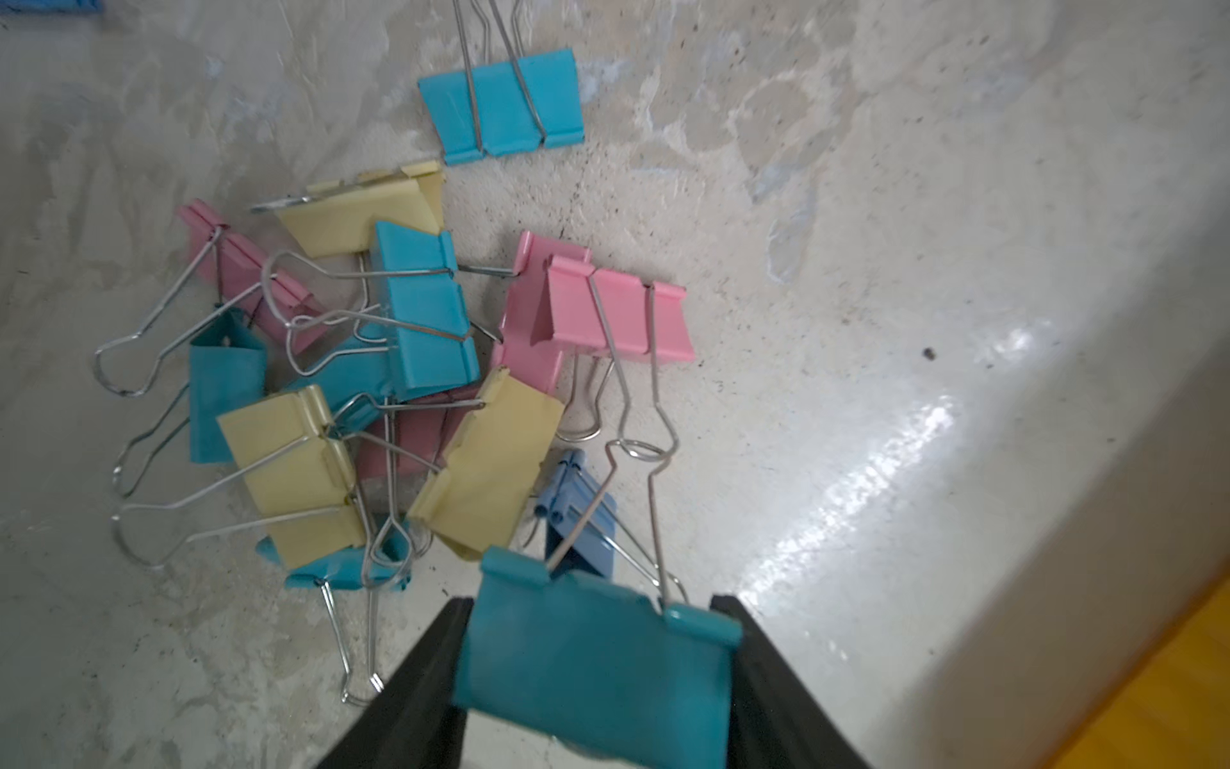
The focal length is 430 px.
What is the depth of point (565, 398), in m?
0.155
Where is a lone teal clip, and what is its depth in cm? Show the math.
Position in the image: (502, 106)
Opposite edges: (419, 88), (575, 61)
Apparent size = sqrt((575 - 419)**2 + (88 - 61)**2) = 158 px
Physical size ~ 4.9 cm
Distance = focal length * physical size / apparent size = 430 * 4.9 / 158 = 13.3 cm
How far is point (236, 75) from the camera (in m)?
0.152
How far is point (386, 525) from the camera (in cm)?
15.2
